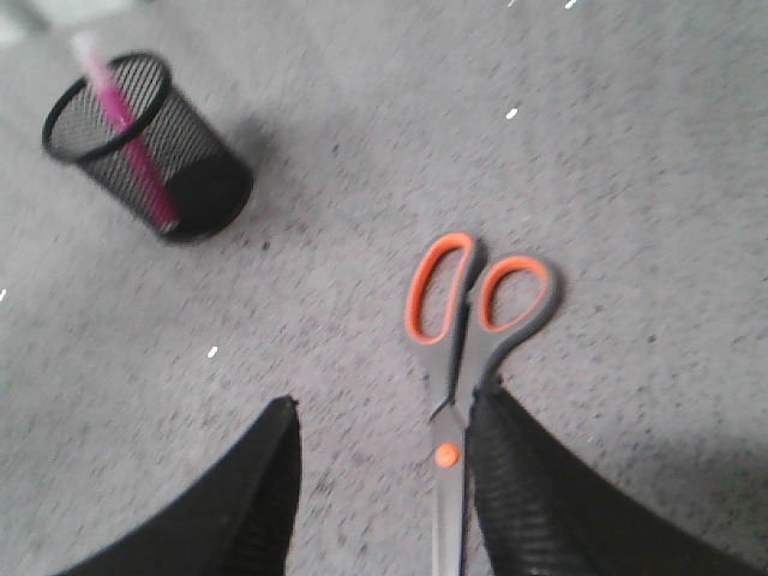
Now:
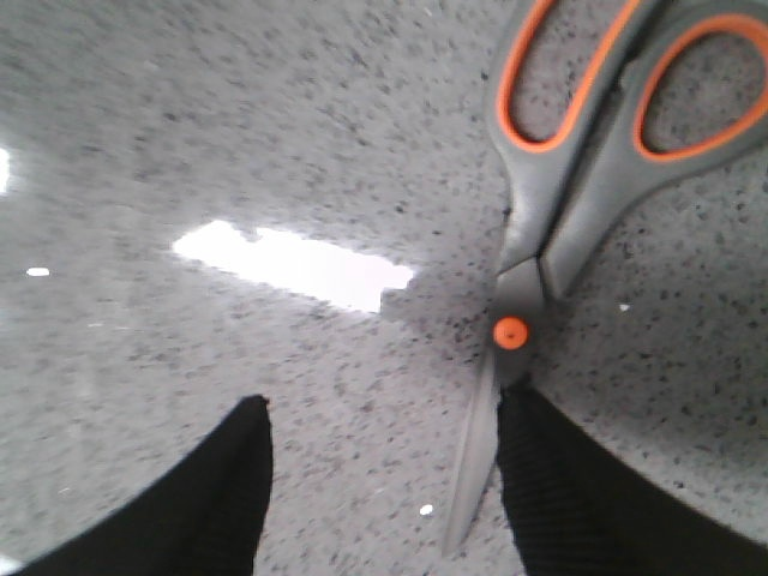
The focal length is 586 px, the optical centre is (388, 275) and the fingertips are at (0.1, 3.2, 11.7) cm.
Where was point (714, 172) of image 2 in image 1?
[539, 335]
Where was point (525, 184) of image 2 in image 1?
[431, 361]
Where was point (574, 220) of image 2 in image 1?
[465, 375]
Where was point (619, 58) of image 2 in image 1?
[463, 289]
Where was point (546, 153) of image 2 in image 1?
[439, 341]
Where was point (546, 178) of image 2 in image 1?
[442, 354]
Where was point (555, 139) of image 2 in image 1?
[442, 332]
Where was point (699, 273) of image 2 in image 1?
[553, 393]
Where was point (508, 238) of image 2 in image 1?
[430, 395]
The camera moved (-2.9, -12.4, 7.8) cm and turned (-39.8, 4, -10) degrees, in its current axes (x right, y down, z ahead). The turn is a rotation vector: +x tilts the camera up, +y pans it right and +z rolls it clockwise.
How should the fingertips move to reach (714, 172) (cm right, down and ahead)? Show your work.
Match in image 1: (539, 335)
Lens distortion: small
With the camera's turn undone = (539, 335) rotated by (39.8, -4, 10) degrees = (543, -85)
Parallax in y = -85 - 172 = -257 px
Pixels from centre = -85 - 275 = -360 px
Depth = (focal length * move down - pixels from centre * move ahead) / parallax = (586 * (-12.4) - (-360) * 7.8) / (-257) = (-7266.4 - (-2808)) / (-257) = -4458.4 / (-257) = 17.3 cm
Right of the camera = (x - centre x) * depth / focal length = (714 - 388) * 17.3 / 586 = 9.6 cm
Down from the camera = (y - centre y) * depth / focal length = (172 - 275) * 17.3 / 586 = -3.0 cm
From the fingertips = (right, down, depth) - fingertips = (9.6, -3.0, 17.3) - (0.1, 3.2, 11.7) = (9.5, -6.2, 5.6) cm
If I closed now, would that point be between the fingertips? no
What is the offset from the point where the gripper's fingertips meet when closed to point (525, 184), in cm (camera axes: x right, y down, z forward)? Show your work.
Match in image 1: (431, 361)
Lens distortion: small
With the camera's turn undone = (431, 361) rotated by (39.8, -4, 10) degrees = (415, -77)
Parallax in y = -77 - 184 = -261 px
Pixels from centre = -77 - 275 = -352 px
Depth = (focal length * move down - pixels from centre * move ahead) / parallax = (586 * (-12.4) - (-352) * 7.8) / (-261) = (-7266.4 - (-2745.6)) / (-261) = -4520.8 / (-261) = 17.3 cm
Right of the camera = (x - centre x) * depth / focal length = (525 - 388) * 17.3 / 586 = 4.0 cm
Down from the camera = (y - centre y) * depth / focal length = (184 - 275) * 17.3 / 586 = -2.7 cm
From the fingertips = (right, down, depth) - fingertips = (4.0, -2.7, 17.3) - (0.1, 3.2, 11.7) = (3.9, -5.9, 5.6) cm
If I closed now, would that point be between the fingertips? no
